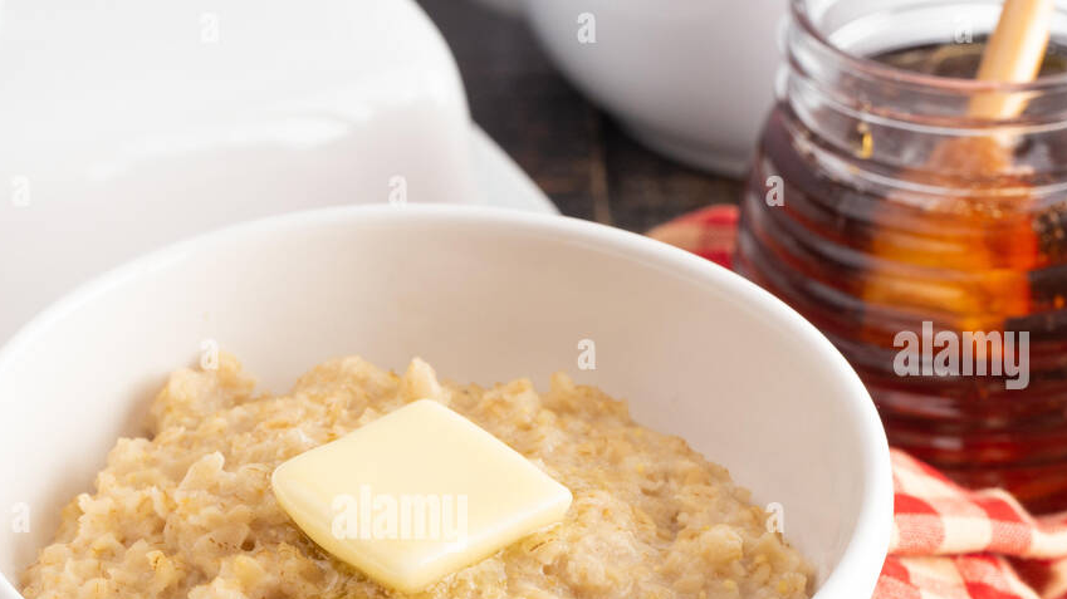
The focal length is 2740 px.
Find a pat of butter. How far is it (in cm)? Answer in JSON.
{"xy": [417, 495], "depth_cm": 41.2}
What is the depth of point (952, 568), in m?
0.50
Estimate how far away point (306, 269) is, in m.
0.47
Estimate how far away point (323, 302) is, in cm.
47.1
